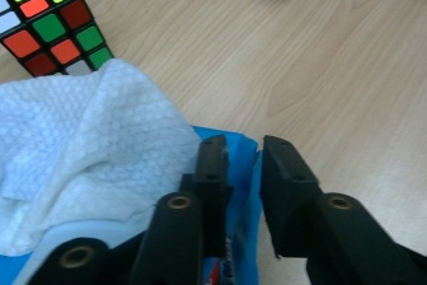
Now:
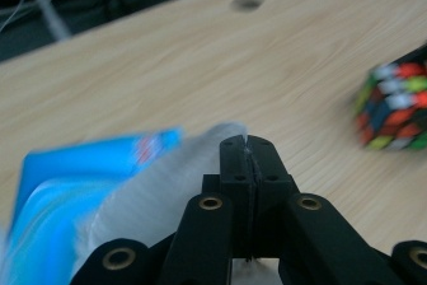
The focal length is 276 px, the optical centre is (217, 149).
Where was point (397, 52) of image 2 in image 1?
out of view
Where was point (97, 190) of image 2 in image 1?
out of view
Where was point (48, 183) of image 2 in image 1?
out of view
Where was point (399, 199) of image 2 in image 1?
[220, 92]
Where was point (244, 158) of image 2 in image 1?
on the gripper
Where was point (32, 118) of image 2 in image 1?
out of view
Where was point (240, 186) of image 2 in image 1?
on the gripper
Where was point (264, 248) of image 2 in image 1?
on the gripper
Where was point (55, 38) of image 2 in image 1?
out of view
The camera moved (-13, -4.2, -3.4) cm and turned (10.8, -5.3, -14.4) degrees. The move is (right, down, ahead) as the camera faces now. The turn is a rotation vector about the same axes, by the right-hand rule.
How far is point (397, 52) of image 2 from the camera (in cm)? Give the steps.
Same point in image 1: out of view, so can't triangulate
Depth by eye: about 35.5 cm
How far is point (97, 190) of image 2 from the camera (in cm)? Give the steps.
Same point in image 1: out of view, so can't triangulate
Depth by eye: about 16.9 cm
